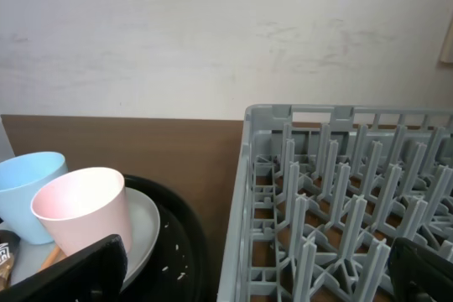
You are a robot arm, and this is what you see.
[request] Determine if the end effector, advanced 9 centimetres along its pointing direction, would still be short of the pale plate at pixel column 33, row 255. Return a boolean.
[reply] true
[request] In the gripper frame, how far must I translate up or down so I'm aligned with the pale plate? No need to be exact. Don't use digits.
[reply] down: fifteen centimetres
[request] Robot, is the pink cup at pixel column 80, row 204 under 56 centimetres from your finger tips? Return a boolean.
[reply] true
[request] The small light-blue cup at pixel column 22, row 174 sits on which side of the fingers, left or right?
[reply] left
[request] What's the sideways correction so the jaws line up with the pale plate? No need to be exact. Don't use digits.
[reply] left: twenty-three centimetres
